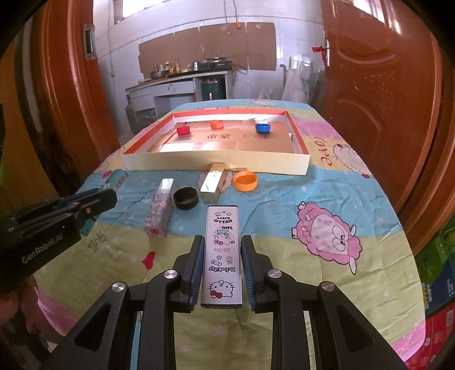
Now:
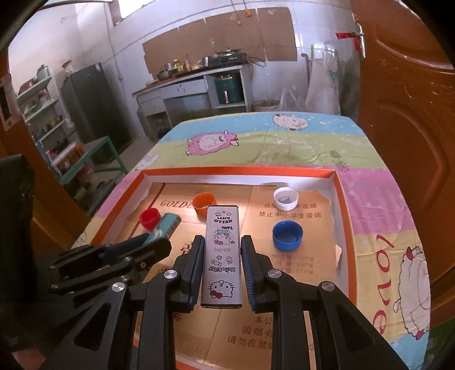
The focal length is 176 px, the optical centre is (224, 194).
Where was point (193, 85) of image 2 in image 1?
[182, 85]
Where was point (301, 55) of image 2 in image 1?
[279, 65]
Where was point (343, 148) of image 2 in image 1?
[297, 113]
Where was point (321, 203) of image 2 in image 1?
[279, 124]
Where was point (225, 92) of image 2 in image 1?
[210, 93]
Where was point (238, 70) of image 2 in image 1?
[223, 75]
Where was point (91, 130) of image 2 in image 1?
hidden
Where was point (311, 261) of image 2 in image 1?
[276, 136]
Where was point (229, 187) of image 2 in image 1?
[228, 120]
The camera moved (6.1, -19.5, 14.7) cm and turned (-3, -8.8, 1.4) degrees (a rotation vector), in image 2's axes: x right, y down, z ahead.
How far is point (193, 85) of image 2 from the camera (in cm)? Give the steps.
Same point in image 1: (182, 85)
Lens distortion: too large to triangulate
Depth: about 134.0 cm
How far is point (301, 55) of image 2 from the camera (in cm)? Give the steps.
Same point in image 1: (279, 65)
Lens distortion: too large to triangulate
Depth: about 123.3 cm
